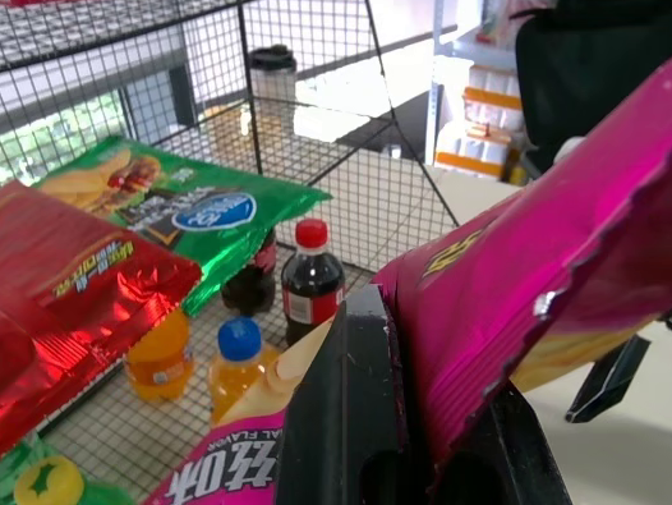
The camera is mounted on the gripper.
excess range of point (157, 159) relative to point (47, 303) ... 5.2 inches
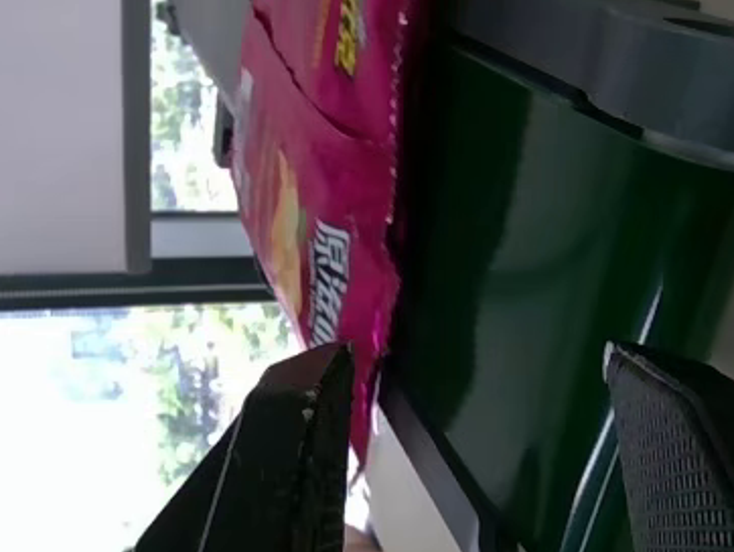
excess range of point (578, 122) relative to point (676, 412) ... 1.6 inches
